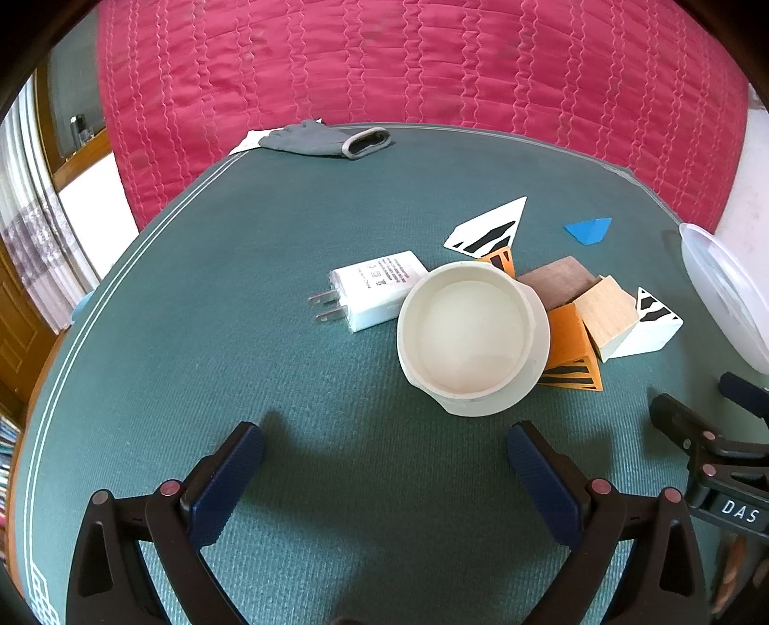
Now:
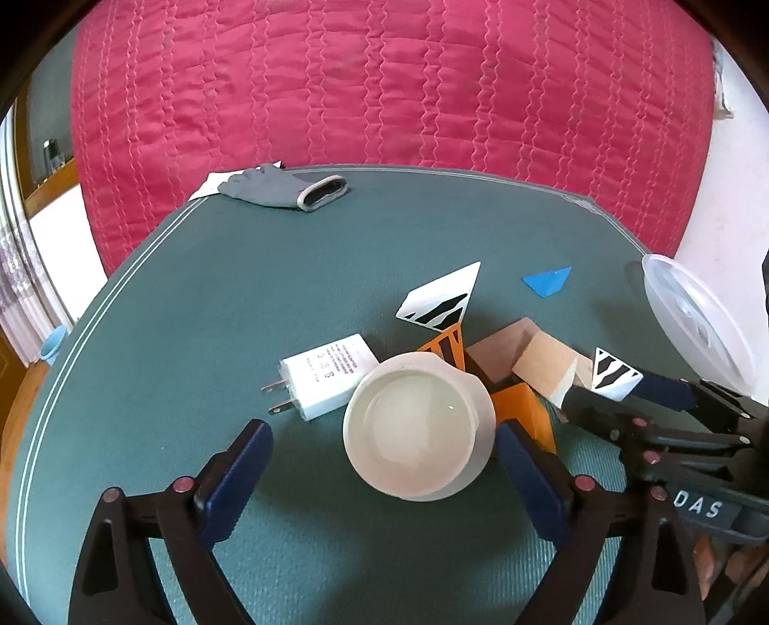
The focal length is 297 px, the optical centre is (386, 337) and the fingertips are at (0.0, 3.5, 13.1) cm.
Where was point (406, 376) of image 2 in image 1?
[462, 280]
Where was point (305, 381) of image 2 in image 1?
[356, 288]
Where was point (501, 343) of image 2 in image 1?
[547, 275]
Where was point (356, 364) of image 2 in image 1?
[408, 275]
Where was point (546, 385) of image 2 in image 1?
[592, 316]
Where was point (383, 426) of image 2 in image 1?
[439, 324]
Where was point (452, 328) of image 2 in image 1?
[503, 249]
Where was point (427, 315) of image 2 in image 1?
[475, 243]
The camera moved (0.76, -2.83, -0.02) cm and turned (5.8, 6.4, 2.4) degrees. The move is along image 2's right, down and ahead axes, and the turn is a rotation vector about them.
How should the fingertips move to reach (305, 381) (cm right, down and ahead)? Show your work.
Match in image 1: (356, 288)
Lens distortion: small
Without the rotation = (356, 288) rotated by (-5.8, -6.4, -2.4) degrees = (321, 320)
Parallax in y = 320 − 381 = -61 px
Pixels from centre = 320 − 337 = -17 px
Depth = (focal length × move down − pixels from centre × move ahead) ÷ parallax = (297 × (-2.83) − (-17) × (-0.02)) ÷ (-61) = (-840.51 − 0.34) ÷ (-61) = -840.85 ÷ (-61) = 13.8 cm
Right of the camera = (x − centre x) × depth ÷ focal length = (305 − 386) × 13.8 ÷ 297 = -3.8 cm
Down from the camera = (y − centre y) × depth ÷ focal length = (381 − 337) × 13.8 ÷ 297 = 2.0 cm
Offset = (right, down, depth) − fingertips = (-3.8, 2.0, 13.8) − (0.0, 3.5, 13.1) = (-3.8, -1.5, 0.7) cm
Is that point where the fingertips would close? maybe
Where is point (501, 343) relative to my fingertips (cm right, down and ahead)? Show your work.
Match in image 1: (547, 275)
Lens distortion: too large to triangulate
Depth ≈ 16.4 cm
Right of the camera ≈ 6.7 cm
Down from the camera ≈ 0.3 cm
Offset = (right, down, depth) − fingertips = (6.7, 0.3, 16.4) − (0.0, 3.5, 13.1) = (6.7, -3.2, 3.3) cm
Is that point where the fingertips would close? no
